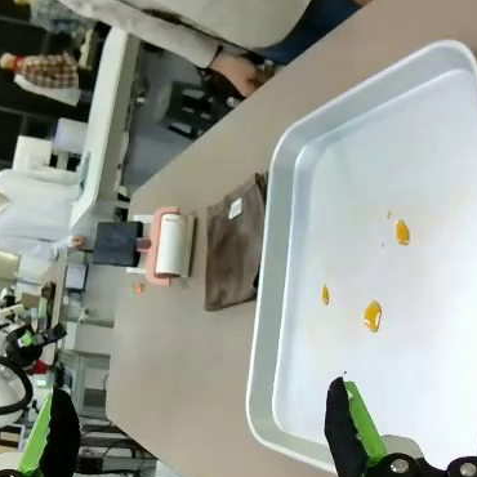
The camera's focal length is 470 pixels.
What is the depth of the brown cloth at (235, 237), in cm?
66.0
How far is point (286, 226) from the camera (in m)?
0.532
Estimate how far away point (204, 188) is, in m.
0.810
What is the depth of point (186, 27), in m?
0.799
